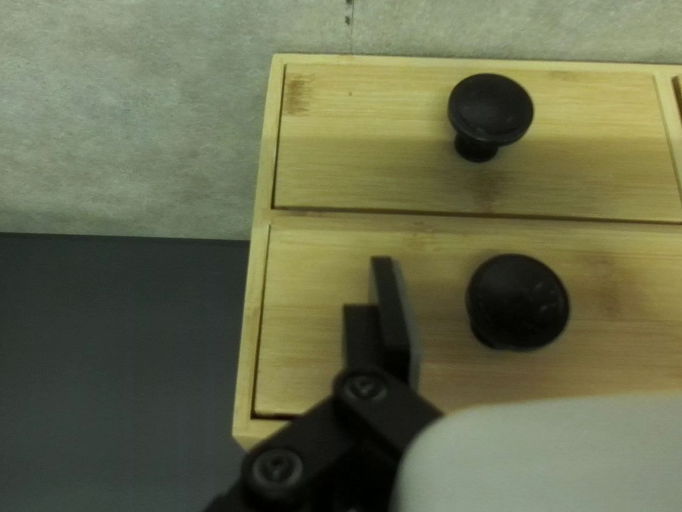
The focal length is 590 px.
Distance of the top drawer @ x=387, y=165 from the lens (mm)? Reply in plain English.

Relative to the camera, the top drawer @ x=387, y=165 sits at a depth of 223 millimetres.

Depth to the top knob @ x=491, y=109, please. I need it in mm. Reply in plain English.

The scene depth at the top knob @ x=491, y=109 is 212 millimetres.

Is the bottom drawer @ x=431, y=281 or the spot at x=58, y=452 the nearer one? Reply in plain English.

Weighing the bottom drawer @ x=431, y=281 against the spot at x=58, y=452 for camera distance, the nearer is the bottom drawer @ x=431, y=281.

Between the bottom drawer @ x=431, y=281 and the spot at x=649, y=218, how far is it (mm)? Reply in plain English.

Taking depth into account, the spot at x=649, y=218 and the bottom drawer @ x=431, y=281 are 86 millimetres apart.

